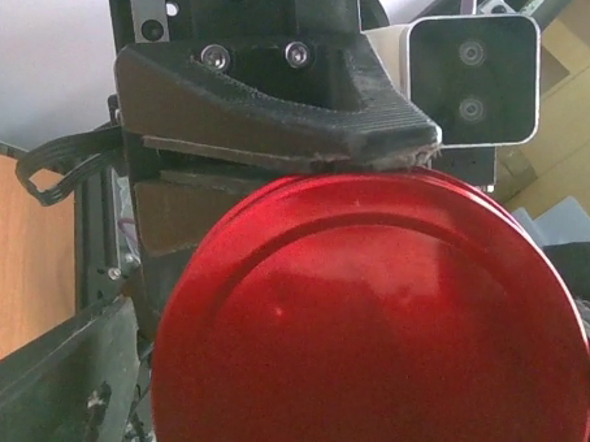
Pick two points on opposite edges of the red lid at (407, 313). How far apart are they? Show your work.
True span ≈ 5.7 cm
Edges: (164, 313), (576, 313)
Span in the image = 576 - 164 = 412 px
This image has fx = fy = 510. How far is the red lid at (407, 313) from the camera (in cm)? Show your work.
Distance from the camera = focal length * true span / span in the image = 510 * 5.7 / 412 = 7.1 cm
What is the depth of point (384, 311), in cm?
7.0
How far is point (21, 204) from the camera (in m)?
0.612
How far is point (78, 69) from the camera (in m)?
0.673
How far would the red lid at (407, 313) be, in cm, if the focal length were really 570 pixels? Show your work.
Distance from the camera = focal length * true span / span in the image = 570 * 5.7 / 412 = 7.9 cm
